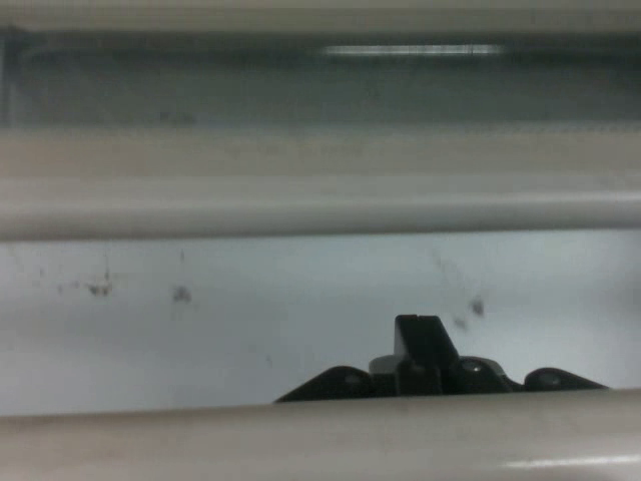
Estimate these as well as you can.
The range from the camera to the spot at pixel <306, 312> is 0.269 metres.
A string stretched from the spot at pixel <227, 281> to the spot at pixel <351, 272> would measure 0.056 metres.
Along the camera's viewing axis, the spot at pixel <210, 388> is 0.251 metres out.
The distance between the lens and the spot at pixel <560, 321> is 0.273 metres.
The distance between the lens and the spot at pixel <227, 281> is 0.274 metres.
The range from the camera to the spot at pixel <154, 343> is 0.259 metres.
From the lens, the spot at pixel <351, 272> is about 0.279 metres away.
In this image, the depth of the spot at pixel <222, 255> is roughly 0.280 metres.
